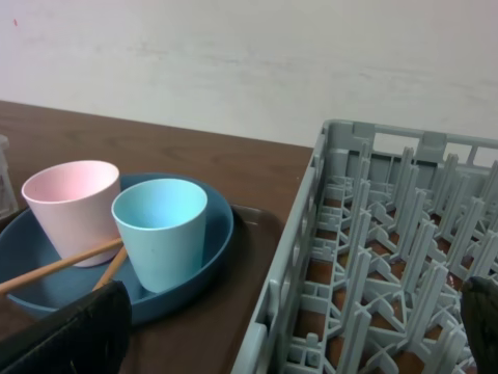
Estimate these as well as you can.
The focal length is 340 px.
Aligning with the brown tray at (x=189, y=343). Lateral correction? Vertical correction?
Left 3.1 in, then down 6.1 in
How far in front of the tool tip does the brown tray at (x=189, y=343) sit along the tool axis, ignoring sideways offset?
~4.7 in
